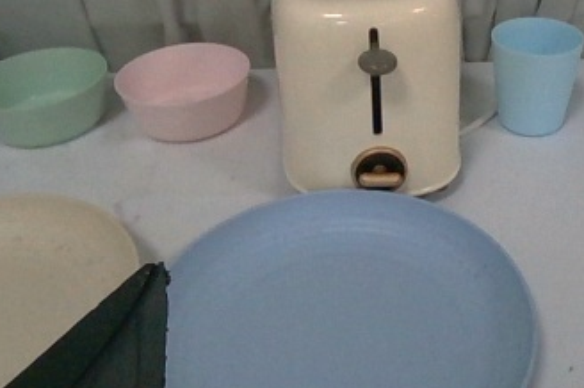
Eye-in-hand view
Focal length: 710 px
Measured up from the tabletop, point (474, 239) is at 2.4 centimeters.
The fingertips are 26.7 centimeters off the tabletop.
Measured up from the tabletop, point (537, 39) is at 6.4 centimeters.
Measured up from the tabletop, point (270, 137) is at 0.0 centimeters.
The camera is 33.8 centimeters above the tabletop.
